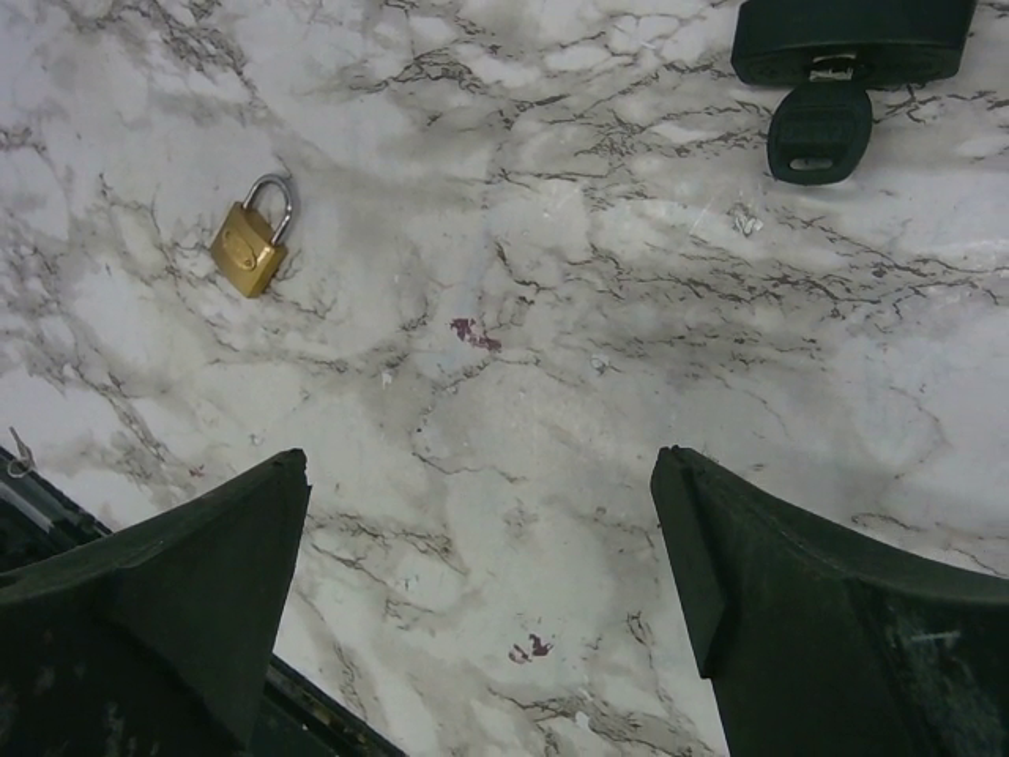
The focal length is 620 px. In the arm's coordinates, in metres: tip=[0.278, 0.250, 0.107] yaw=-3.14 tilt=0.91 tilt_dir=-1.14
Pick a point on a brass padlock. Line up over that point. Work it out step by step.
Brass padlock: at (246, 251)
Where the gripper would land: (614, 419)
Error right in the image ≈ -0.178 m
Error up in the image ≈ 0.075 m
Image right, in the arm's axes = (cos(yaw), sin(yaw)) = (cos(-3.14), sin(-3.14)) = (-1.000, -0.002)
Image up, in the arm's axes = (-sin(yaw), cos(yaw)) = (0.002, -1.000)
Move = error right × image right + error up × image up = -0.178 × (-1.000, -0.002) + 0.075 × (0.002, -1.000) = (0.178, -0.075) m
Target = tip + move = (0.278, 0.250) + (0.178, -0.075) = (0.456, 0.175) m
Distance to move = √(0.178² + (-0.075)²) = 0.193 m
Lined up before the move (within 0.02 m)? 0.193 ≥ 0.02, so no
